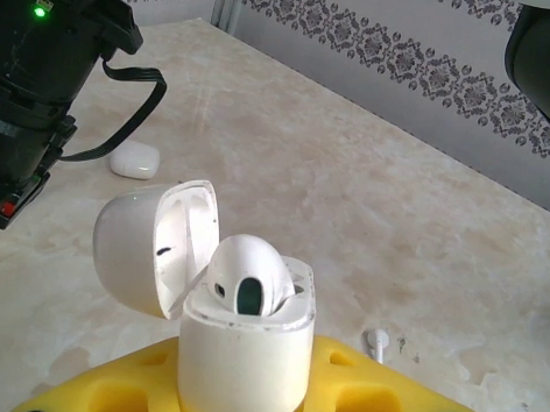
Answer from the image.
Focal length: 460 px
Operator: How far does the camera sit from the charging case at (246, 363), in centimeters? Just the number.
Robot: 6.2
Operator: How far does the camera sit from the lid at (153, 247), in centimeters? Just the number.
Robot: 7.3
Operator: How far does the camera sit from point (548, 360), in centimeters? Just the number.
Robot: 41.3
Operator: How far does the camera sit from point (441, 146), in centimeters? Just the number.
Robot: 76.2
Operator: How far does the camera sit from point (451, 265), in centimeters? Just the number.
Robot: 47.7
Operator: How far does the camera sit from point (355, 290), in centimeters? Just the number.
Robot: 40.5
